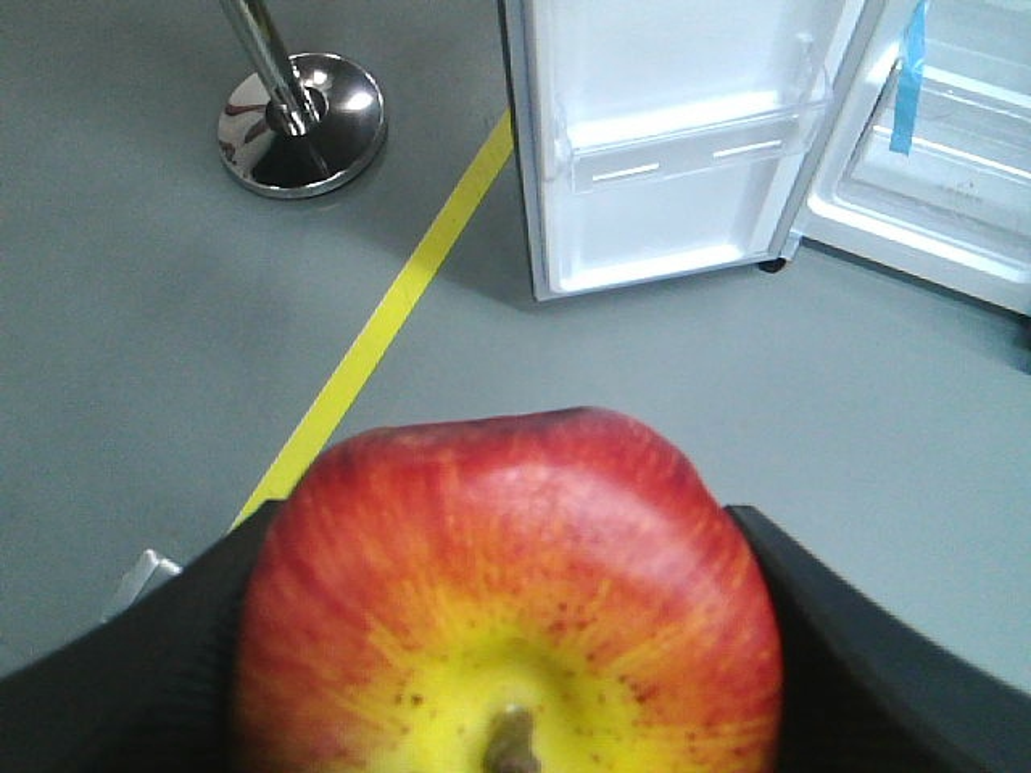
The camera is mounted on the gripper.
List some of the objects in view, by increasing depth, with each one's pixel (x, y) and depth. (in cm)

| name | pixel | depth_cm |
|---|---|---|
| white refrigerator | [656, 139] | 85.3 |
| blue tape strip | [914, 47] | 95.9 |
| chrome pole stand | [303, 124] | 140.5 |

